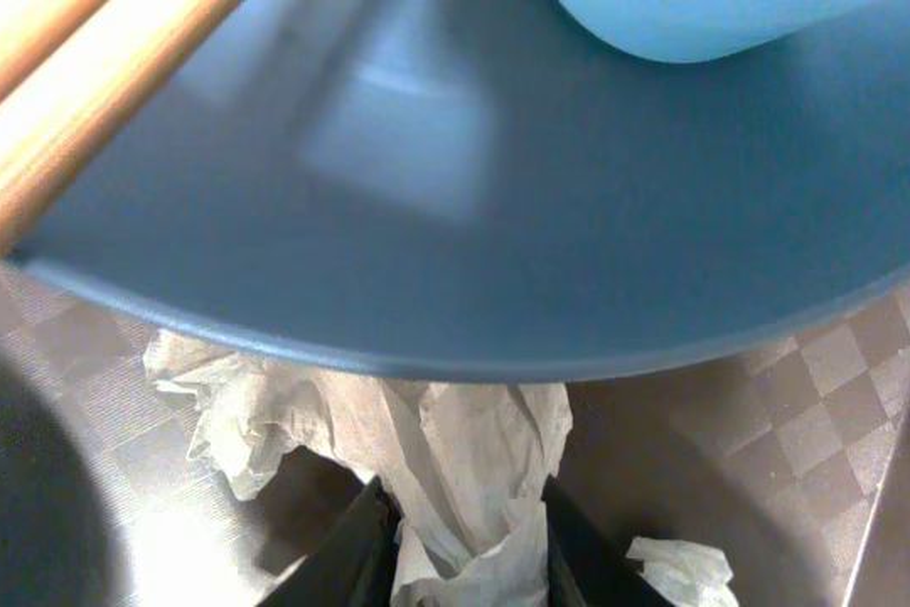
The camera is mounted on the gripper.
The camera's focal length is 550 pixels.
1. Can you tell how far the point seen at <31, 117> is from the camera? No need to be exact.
4 centimeters
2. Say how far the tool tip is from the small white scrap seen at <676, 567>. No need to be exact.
5 centimeters
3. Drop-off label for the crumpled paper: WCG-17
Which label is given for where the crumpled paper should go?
WCG-17
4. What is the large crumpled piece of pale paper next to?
It is next to the rim of the large blue dish, between the dark gripper fingers.
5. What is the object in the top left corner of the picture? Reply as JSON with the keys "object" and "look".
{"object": "wooden sticks", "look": "light brown, long and thin"}
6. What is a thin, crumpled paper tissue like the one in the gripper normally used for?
Wiping or cleaning things up
